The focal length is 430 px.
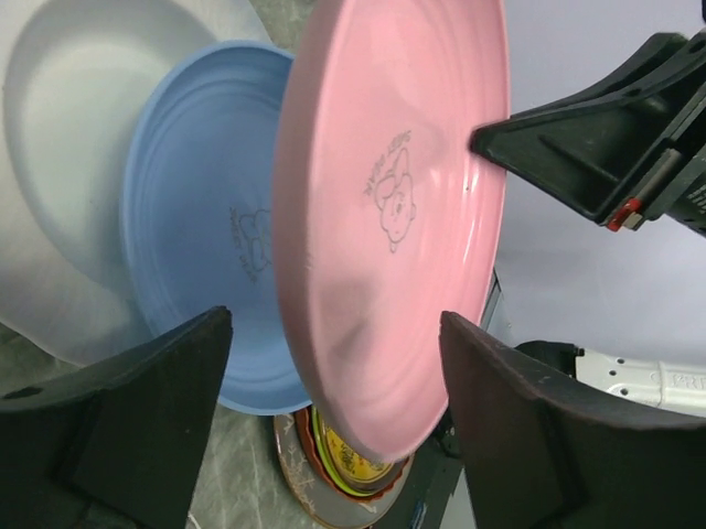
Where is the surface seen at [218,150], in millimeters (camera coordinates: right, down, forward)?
(-70, -62, 228)

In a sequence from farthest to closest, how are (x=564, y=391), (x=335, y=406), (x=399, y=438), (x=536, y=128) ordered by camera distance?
(x=536, y=128)
(x=399, y=438)
(x=335, y=406)
(x=564, y=391)

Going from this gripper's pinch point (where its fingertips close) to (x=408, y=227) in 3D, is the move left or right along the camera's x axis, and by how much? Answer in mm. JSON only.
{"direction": "right", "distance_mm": 31}

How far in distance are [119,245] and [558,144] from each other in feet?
0.740

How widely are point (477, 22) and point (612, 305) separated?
2.294ft

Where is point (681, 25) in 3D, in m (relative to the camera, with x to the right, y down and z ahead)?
(0.415, -0.304, 0.540)

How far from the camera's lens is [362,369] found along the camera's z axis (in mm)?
156

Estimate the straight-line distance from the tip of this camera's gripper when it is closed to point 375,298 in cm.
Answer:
2.5

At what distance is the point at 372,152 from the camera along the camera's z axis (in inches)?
5.98

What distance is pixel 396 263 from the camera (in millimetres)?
185

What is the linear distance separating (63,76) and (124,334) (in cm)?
10.7

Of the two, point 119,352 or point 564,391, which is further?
point 119,352

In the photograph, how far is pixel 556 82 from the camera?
0.624 meters

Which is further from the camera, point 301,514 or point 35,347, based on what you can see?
point 301,514

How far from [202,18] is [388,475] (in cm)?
35.6

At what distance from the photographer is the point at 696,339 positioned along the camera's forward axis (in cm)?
70.7

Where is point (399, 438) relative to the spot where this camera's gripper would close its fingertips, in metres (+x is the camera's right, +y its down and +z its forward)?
(0.025, 0.048, 0.017)

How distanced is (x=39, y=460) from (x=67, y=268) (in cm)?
12.3

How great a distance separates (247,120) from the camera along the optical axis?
243 mm

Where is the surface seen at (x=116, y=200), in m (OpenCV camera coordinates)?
(-0.105, -0.030, 0.191)

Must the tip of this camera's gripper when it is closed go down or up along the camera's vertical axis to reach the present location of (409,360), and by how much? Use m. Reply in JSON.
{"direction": "down", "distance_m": 0.023}

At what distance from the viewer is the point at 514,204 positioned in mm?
732

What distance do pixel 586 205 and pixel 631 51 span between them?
481mm

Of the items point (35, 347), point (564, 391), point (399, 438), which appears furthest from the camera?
point (35, 347)

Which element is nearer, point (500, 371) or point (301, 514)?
point (500, 371)

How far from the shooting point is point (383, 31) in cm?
14.2

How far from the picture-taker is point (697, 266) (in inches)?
25.84
